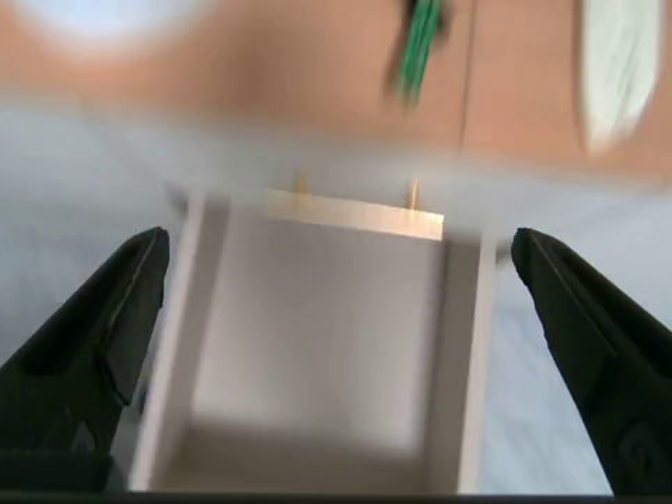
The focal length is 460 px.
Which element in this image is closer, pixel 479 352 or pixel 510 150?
pixel 510 150

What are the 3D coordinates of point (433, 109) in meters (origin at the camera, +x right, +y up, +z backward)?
(0.052, 0.077, -0.251)

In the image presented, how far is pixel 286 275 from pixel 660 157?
417mm

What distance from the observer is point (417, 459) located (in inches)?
23.06

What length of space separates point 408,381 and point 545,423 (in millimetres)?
499

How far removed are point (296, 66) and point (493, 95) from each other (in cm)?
11.0

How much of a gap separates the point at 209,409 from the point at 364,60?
1.618 feet

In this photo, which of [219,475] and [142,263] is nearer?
[142,263]

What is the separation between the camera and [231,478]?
0.588 metres

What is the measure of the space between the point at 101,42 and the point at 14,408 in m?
0.244

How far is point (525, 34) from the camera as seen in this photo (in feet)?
0.874

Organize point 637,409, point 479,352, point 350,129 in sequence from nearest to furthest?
1. point 637,409
2. point 350,129
3. point 479,352

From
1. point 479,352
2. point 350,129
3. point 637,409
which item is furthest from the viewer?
point 479,352

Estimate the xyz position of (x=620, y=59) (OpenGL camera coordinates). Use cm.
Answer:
(16.0, 10.9, -26.4)

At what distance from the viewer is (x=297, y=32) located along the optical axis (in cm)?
25.8

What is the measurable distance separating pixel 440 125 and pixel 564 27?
0.100 m

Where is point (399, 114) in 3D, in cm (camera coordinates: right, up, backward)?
(3.4, 7.5, -24.9)

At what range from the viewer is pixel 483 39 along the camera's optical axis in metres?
0.260

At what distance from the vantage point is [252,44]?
25.4 cm

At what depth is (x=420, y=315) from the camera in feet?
1.966

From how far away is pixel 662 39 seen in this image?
0.268 meters

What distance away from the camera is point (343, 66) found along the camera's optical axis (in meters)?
0.255
